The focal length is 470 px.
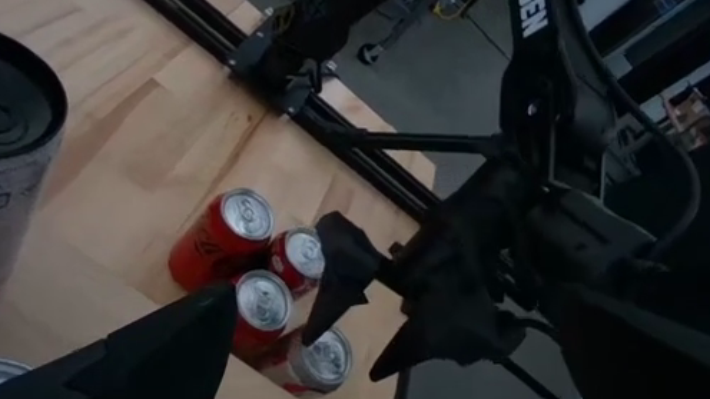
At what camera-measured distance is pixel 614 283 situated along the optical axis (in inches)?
11.00

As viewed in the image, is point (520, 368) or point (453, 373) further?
point (520, 368)

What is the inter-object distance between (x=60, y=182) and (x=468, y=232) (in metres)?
0.392

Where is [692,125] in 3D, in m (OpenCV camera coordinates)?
(3.061, -0.674, 4.196)

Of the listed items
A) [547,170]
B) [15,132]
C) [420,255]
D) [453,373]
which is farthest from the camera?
[453,373]

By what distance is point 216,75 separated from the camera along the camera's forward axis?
681 mm

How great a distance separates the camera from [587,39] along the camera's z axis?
0.331 metres

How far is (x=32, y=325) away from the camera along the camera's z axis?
254 mm

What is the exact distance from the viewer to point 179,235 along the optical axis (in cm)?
50.6

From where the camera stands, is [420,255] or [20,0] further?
[20,0]

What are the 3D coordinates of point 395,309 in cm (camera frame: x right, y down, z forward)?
(5.9, 15.9, 66.2)

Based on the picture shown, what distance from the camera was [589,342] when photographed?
0.091m

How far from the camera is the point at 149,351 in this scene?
0.226ft

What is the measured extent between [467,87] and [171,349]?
369.5 cm

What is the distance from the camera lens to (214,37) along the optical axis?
69.9cm

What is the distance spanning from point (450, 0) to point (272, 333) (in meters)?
3.942

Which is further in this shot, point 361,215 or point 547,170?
point 361,215

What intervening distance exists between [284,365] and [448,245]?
0.571 ft

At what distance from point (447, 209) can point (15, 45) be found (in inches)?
10.75

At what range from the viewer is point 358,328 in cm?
60.0

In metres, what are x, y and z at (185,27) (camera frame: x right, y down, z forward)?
(-0.247, -0.249, 0.686)

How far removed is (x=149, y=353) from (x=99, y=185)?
1.550ft

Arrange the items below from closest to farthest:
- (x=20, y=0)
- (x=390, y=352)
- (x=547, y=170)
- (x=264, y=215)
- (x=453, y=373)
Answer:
1. (x=547, y=170)
2. (x=390, y=352)
3. (x=264, y=215)
4. (x=20, y=0)
5. (x=453, y=373)
